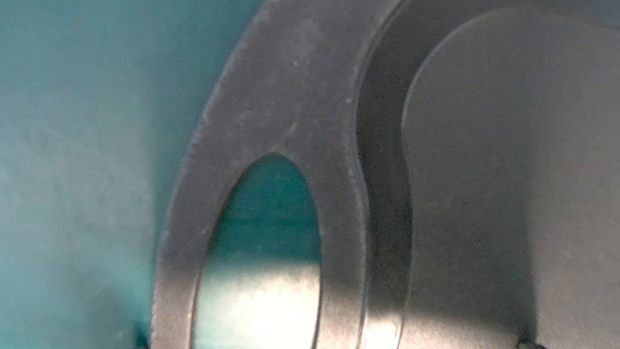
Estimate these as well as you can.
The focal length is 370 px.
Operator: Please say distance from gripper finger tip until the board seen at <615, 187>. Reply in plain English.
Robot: Straight-line range from the fingertips to the board seen at <615, 187>: 0.074 m.
